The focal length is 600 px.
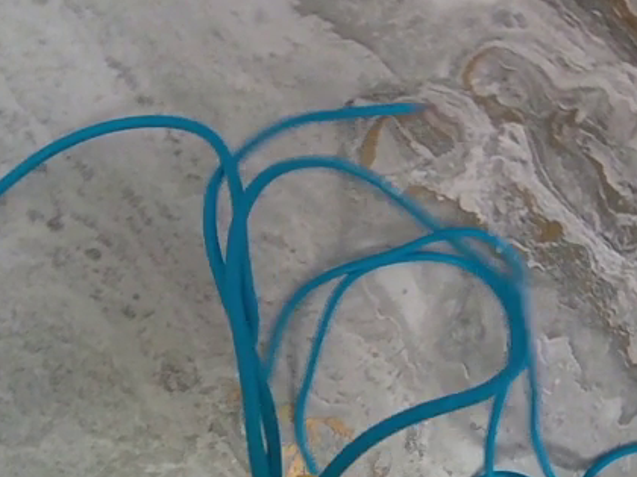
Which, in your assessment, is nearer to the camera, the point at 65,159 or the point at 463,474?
the point at 65,159

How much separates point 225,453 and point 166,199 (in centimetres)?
5.0

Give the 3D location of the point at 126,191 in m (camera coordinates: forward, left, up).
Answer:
(0.104, 0.034, 0.008)

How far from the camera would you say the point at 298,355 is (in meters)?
0.12

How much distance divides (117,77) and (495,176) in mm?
77

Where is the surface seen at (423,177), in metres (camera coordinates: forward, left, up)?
(0.123, -0.021, 0.012)

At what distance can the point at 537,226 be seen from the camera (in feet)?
0.43

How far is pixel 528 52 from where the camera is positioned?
0.421 ft

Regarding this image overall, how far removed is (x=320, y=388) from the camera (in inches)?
4.66

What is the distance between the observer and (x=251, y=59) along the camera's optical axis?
0.11 m

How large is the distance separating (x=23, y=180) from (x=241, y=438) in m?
0.06

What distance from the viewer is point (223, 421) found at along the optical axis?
11.2cm

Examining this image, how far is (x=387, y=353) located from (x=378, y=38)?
6.2 centimetres

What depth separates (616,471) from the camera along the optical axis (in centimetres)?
14.4

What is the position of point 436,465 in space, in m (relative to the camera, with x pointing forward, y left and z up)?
(0.128, -0.026, -0.050)

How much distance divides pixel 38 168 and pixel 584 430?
13.0 cm

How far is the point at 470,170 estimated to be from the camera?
4.96 inches

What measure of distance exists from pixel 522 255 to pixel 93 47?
3.72 inches

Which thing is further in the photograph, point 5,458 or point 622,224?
point 622,224

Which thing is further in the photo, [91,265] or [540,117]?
[540,117]

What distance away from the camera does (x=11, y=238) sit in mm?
99
